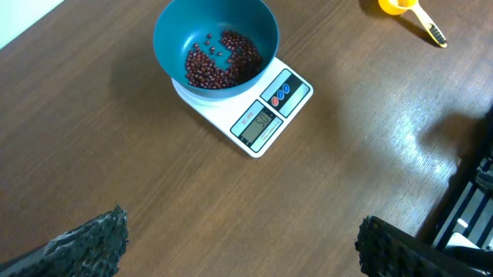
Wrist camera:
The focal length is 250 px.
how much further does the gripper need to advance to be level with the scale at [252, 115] Approx. 11.7 inches.
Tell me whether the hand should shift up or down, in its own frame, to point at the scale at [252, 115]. Down.
